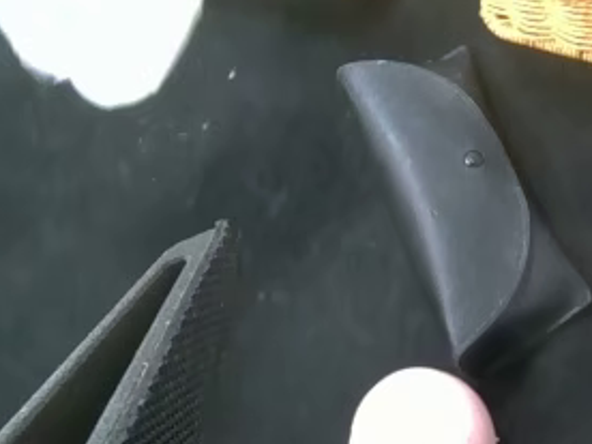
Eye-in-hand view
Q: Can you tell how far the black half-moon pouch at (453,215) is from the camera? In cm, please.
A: Approximately 32.2 centimeters.
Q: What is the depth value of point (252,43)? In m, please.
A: Looks like 0.474 meters.
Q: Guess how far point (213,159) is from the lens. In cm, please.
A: I'd say 45.9 centimeters.
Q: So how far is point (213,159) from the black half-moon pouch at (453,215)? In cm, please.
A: I get 18.7 centimeters.
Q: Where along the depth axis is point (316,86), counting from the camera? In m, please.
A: Point (316,86) sits about 0.436 meters away.
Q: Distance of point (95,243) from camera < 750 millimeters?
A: Yes.
